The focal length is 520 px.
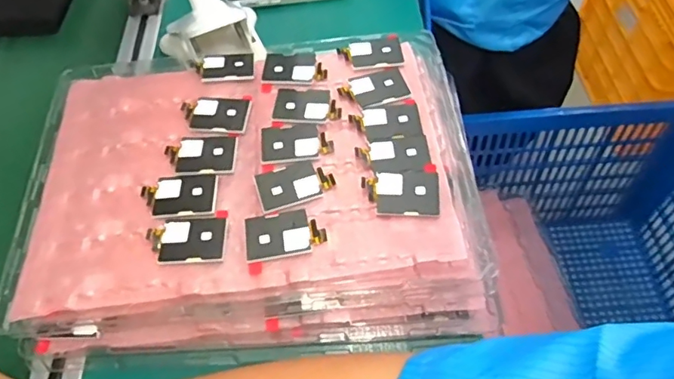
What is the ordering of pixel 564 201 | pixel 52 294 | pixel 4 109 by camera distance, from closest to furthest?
pixel 52 294, pixel 4 109, pixel 564 201

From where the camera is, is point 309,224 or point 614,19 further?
point 614,19

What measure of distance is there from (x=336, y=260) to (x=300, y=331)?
0.06 metres

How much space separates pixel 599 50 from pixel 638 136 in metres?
0.50

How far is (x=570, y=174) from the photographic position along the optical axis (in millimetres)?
1115

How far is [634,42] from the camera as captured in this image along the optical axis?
1243 millimetres

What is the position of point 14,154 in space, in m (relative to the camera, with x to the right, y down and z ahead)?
(-0.335, -0.036, 0.548)

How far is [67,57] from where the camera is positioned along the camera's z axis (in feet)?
1.98

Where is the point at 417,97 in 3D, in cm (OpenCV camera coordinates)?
(6.9, -7.9, 44.8)

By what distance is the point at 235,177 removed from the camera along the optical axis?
410 millimetres

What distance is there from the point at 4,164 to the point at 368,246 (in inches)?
15.96

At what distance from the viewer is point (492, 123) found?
978 mm

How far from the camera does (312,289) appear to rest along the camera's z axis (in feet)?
1.22

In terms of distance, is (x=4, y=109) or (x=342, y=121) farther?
(x=4, y=109)

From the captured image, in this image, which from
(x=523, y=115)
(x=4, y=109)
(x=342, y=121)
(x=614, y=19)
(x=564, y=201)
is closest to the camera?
(x=342, y=121)

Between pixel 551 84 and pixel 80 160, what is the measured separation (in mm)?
904

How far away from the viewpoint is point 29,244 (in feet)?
1.33

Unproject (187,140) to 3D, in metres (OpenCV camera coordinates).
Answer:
(-0.123, -0.041, 0.433)

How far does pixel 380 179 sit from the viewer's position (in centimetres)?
39.6

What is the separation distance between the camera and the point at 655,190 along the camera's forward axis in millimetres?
1161

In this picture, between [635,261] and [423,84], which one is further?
[635,261]

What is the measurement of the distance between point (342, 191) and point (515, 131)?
2.251ft

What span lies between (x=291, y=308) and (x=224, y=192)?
4.02 inches
